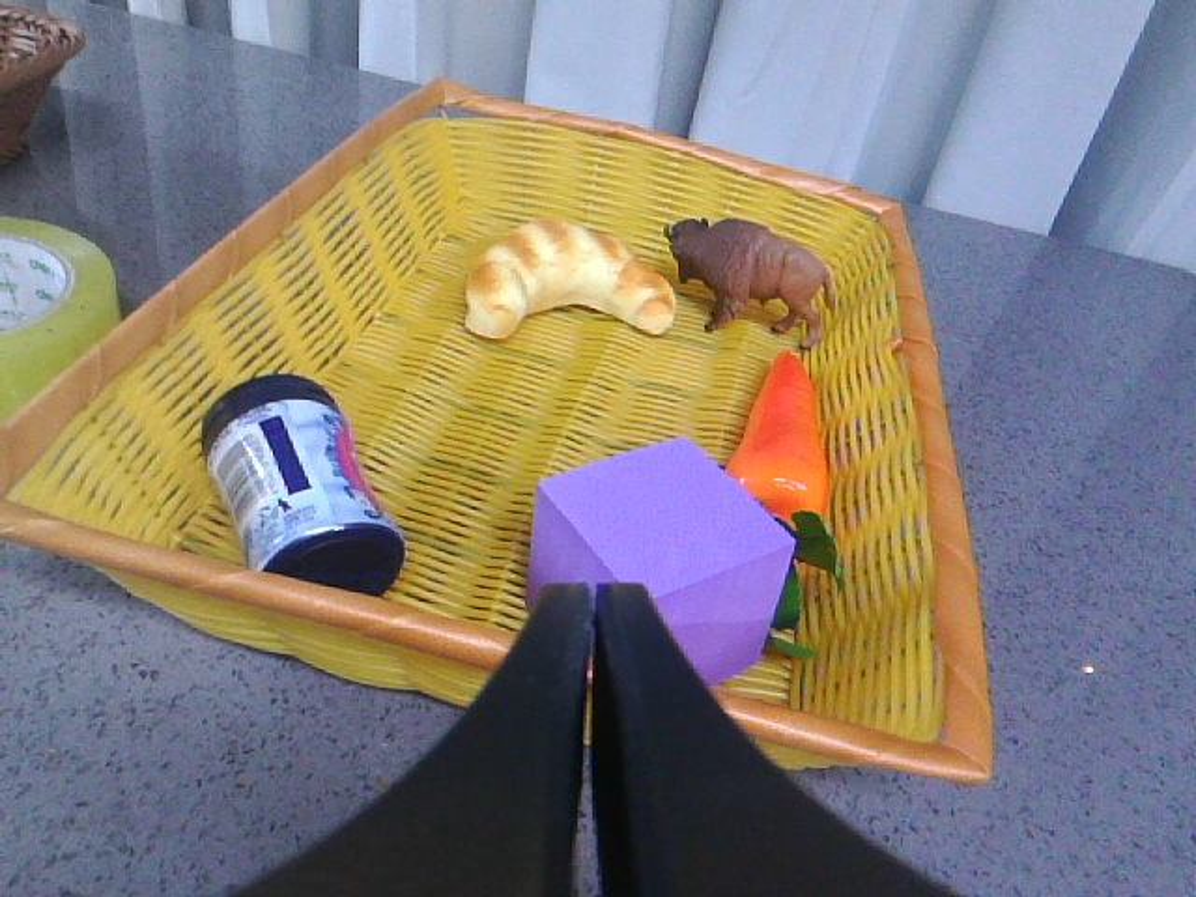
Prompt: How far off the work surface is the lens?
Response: The camera is at 26.8 centimeters.

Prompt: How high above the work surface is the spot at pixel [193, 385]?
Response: Its height is 5.0 centimeters.

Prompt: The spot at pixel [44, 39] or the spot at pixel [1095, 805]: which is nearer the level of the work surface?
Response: The spot at pixel [1095, 805] is lower.

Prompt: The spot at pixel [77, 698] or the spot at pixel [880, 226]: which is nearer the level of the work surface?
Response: The spot at pixel [77, 698] is lower.

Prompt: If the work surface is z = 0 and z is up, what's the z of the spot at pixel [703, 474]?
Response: It's 6.9 centimeters up.

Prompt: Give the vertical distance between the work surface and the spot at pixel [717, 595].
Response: Its height is 6.1 centimeters.

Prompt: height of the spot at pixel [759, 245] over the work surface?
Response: It's 6.2 centimeters up.

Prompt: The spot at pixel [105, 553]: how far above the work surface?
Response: Its height is 7.8 centimeters.

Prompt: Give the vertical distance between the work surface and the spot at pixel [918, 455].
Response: It's 6.3 centimeters up.

